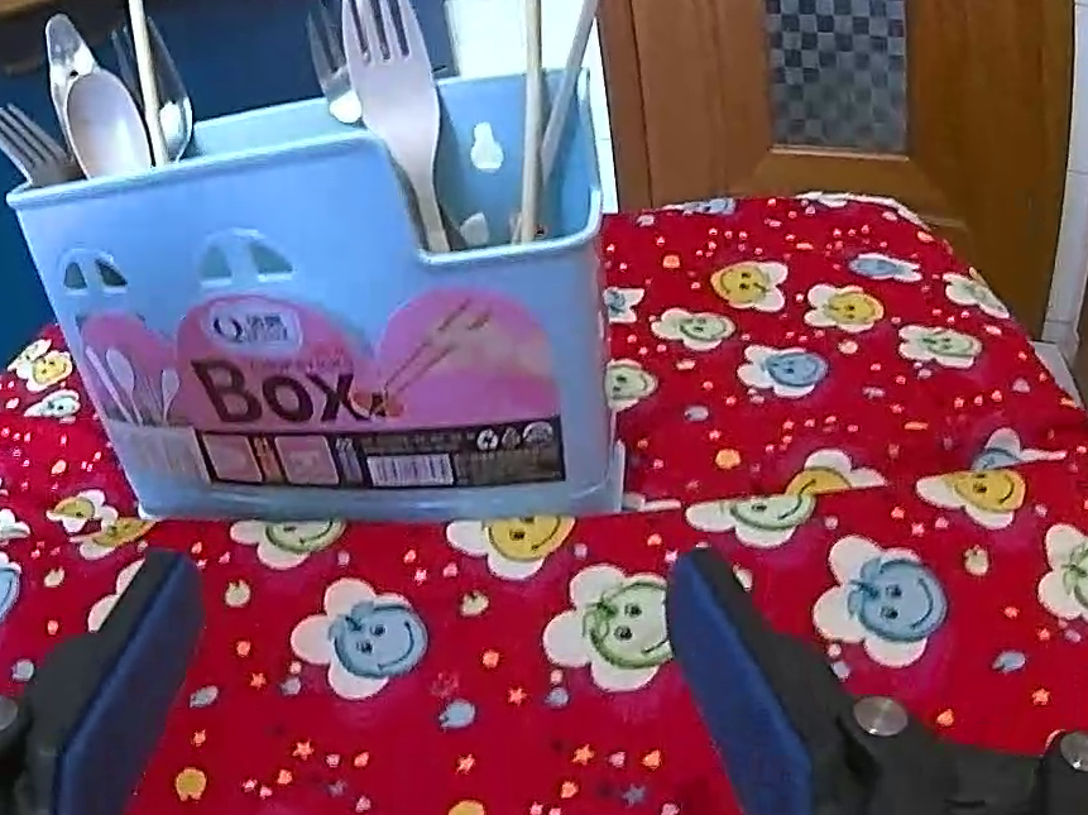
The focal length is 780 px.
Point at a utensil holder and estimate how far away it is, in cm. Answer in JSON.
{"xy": [263, 327], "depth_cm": 21.9}
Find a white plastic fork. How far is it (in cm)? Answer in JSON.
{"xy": [389, 65], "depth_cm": 23.3}
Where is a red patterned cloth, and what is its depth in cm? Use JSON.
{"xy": [431, 761], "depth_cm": 17.8}
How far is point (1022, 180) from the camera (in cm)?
104.4
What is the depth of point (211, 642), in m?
0.22
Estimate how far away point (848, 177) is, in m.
1.22
